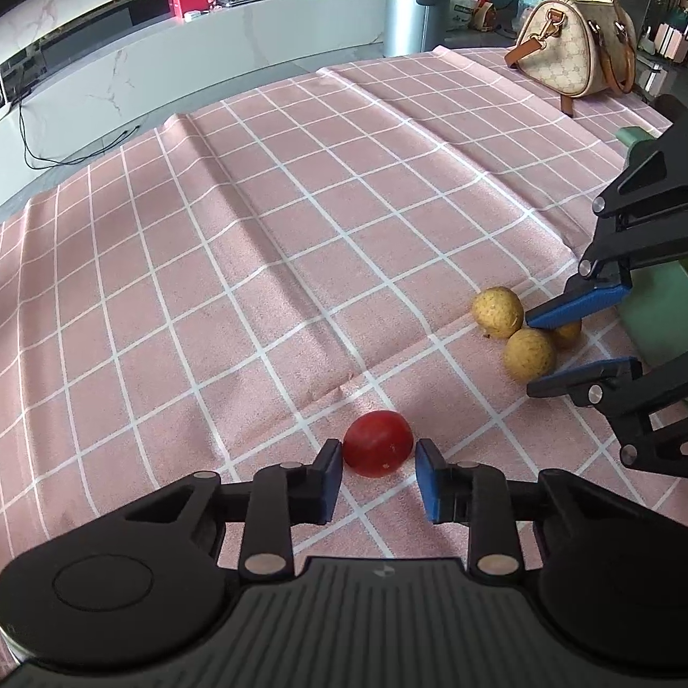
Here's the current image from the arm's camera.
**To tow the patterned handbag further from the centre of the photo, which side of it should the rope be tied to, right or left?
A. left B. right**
B. right

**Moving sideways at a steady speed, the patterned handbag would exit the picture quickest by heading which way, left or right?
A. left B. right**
B. right

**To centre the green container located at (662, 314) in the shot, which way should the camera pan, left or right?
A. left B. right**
B. right

